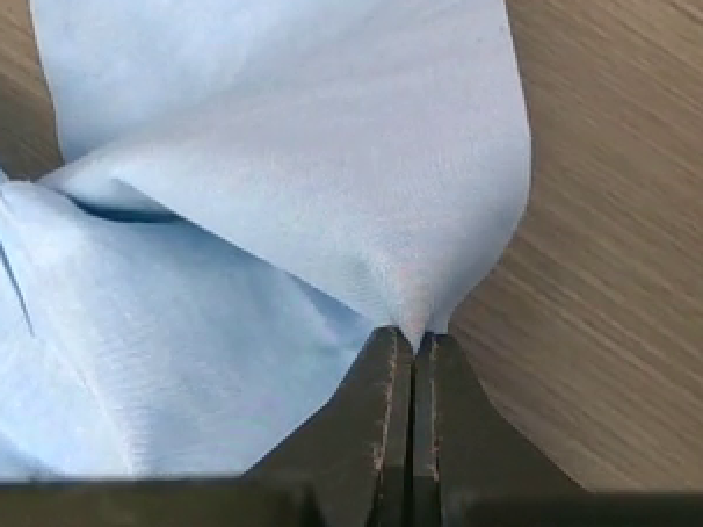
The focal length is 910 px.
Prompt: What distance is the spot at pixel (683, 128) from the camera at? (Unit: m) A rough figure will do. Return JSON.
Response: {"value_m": 0.29}

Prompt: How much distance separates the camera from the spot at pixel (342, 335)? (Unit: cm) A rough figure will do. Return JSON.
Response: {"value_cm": 25}

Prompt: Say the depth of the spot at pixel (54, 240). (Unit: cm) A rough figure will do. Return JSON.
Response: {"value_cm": 24}

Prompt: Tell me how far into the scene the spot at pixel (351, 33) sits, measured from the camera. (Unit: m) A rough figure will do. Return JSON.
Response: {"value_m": 0.29}

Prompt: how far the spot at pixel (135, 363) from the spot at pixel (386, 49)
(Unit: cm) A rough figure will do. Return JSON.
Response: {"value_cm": 12}

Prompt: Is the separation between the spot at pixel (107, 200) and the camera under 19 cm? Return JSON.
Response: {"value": false}

